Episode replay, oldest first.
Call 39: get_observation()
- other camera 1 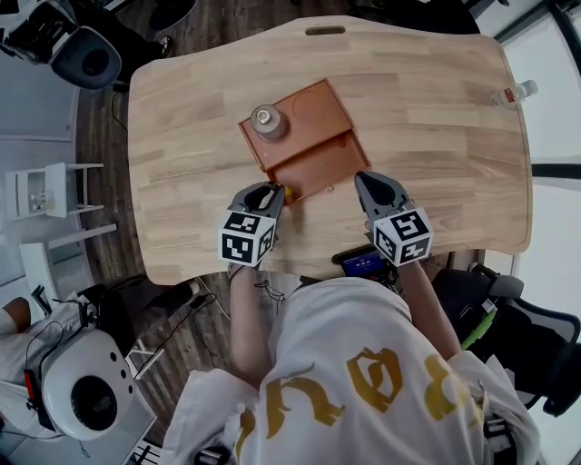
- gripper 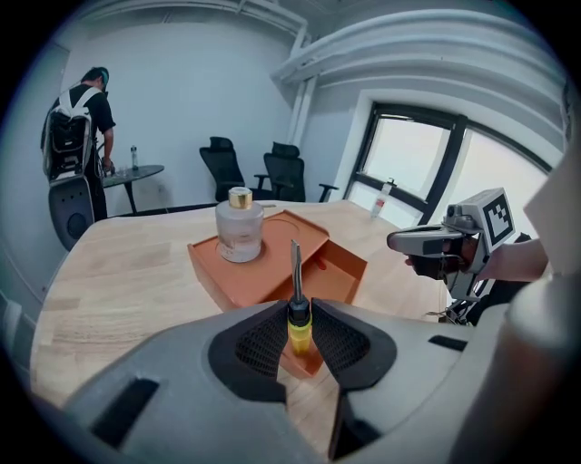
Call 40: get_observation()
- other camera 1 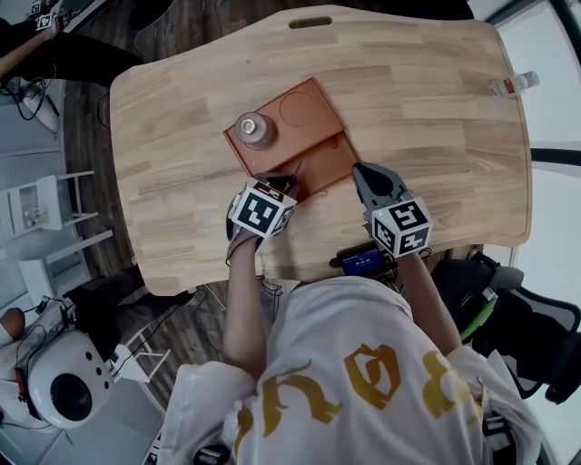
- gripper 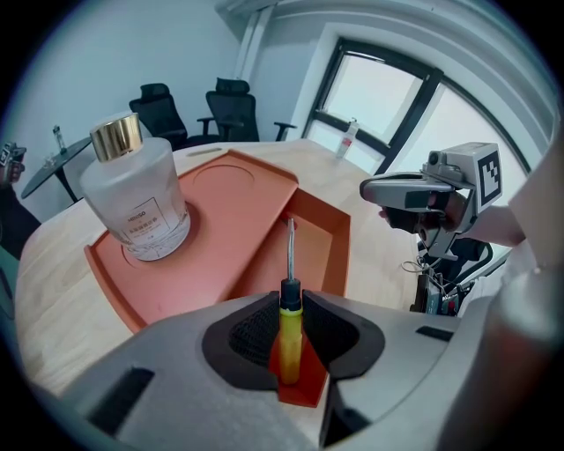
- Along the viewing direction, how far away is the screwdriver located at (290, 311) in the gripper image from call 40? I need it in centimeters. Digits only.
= 10.0
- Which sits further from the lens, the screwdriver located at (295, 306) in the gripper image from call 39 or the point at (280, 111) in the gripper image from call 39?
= point at (280, 111) in the gripper image from call 39
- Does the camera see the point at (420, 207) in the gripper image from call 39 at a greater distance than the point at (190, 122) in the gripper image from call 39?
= nope
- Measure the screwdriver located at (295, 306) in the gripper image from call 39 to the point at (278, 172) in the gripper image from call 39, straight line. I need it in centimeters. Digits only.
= 146.8
